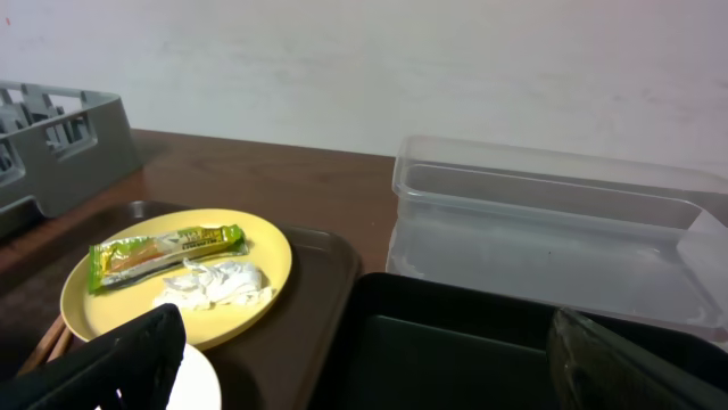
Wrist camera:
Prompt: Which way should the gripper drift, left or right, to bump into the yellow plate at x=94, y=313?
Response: Left.

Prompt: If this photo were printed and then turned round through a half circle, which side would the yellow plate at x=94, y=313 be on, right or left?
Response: Right.

